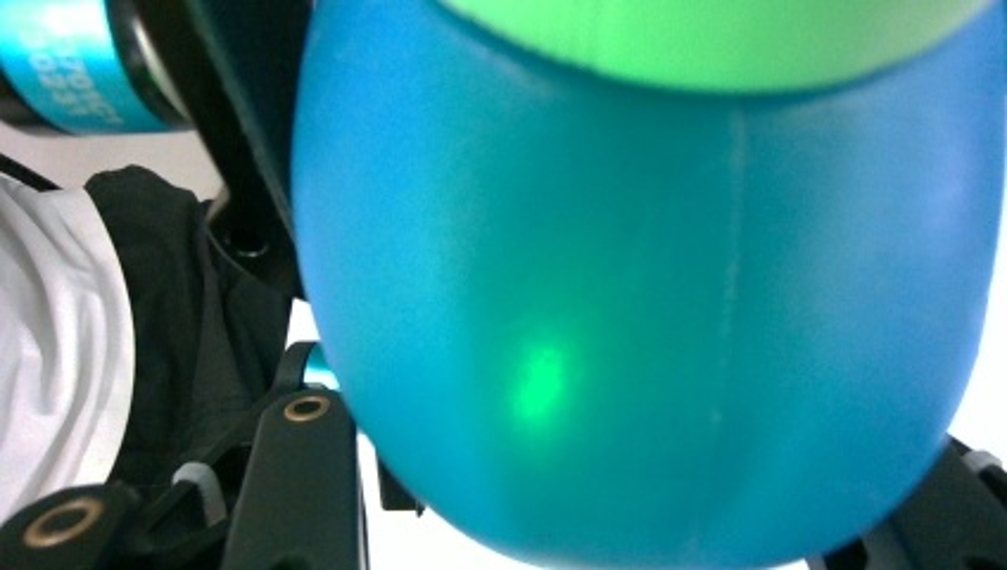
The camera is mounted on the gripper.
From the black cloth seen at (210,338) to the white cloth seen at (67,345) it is 7.2 centimeters.
